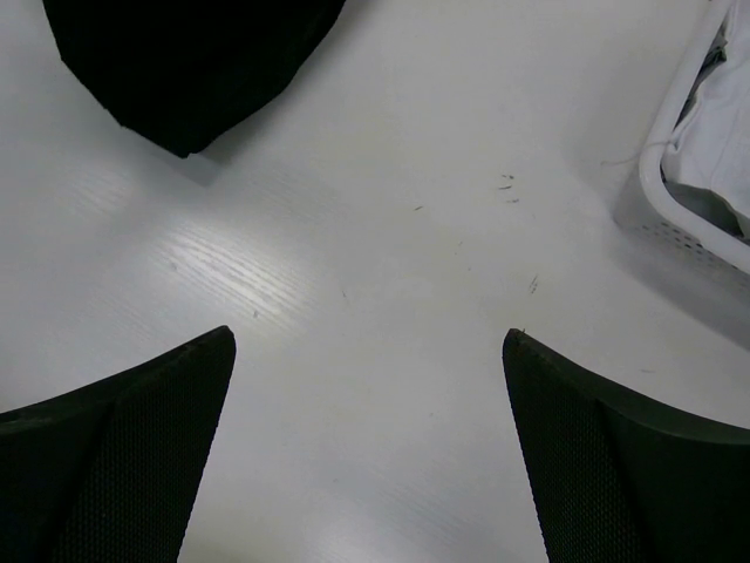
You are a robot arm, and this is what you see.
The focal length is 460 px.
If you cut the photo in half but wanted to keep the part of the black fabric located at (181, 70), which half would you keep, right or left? left
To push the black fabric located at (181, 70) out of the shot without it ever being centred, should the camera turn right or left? right
